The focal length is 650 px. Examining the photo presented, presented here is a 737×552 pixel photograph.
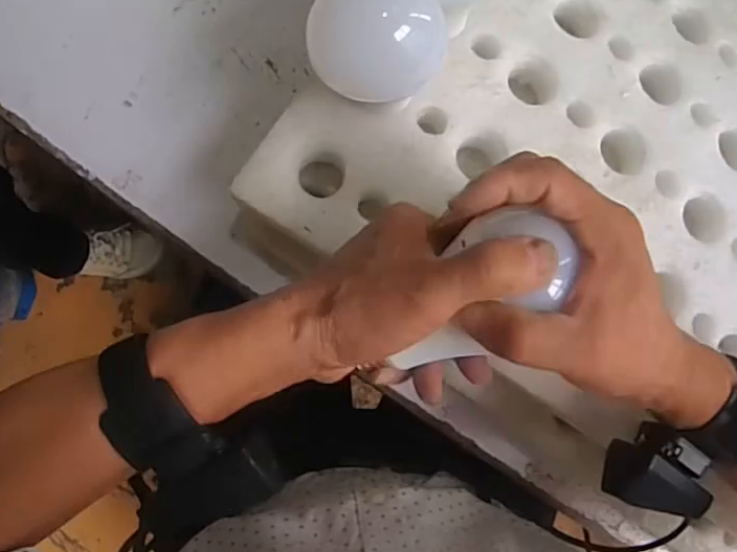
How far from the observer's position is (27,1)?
0.410 m

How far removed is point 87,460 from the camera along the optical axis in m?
0.243

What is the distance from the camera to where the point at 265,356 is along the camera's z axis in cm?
25.8

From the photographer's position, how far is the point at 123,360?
26.1 cm

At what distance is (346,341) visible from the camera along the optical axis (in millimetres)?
258

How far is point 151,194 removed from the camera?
1.332 feet

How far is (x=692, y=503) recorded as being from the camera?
30.4 cm

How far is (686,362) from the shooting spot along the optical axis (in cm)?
26.5

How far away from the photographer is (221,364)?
0.256 metres
